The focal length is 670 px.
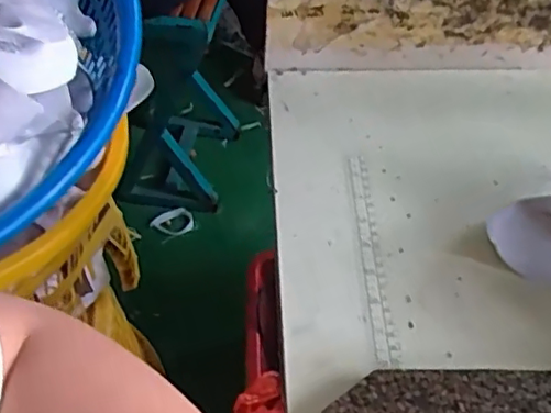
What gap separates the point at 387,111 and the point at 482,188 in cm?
11.8

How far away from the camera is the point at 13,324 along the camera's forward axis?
0.896 ft

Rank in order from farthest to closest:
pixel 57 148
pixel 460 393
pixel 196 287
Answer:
pixel 196 287 > pixel 57 148 > pixel 460 393

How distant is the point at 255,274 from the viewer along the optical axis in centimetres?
102.4

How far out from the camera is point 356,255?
0.50m

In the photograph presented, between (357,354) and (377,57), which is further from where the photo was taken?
(377,57)

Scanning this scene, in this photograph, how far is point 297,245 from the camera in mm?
503

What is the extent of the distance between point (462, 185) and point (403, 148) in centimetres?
6.3

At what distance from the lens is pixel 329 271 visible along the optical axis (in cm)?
49.0

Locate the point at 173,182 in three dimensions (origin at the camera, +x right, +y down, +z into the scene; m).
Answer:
(-0.226, -0.052, 1.474)

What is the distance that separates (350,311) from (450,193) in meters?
0.14

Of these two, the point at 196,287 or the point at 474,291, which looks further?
the point at 196,287

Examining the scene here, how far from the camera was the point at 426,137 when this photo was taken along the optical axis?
587mm

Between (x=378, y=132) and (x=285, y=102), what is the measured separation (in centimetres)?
9.3

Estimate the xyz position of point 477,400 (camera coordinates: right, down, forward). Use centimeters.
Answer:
(12.2, 11.7, 40.8)

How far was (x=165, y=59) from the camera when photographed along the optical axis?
1.14 m

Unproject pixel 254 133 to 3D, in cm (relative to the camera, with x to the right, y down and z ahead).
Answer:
(-5.2, -18.2, 166.4)

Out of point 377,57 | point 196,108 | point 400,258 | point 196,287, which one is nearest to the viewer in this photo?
point 400,258

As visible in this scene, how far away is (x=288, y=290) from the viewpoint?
1.573 ft

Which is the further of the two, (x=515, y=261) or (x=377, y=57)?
(x=377, y=57)

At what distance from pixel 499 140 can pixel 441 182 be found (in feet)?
0.23

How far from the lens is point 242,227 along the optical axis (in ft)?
4.75
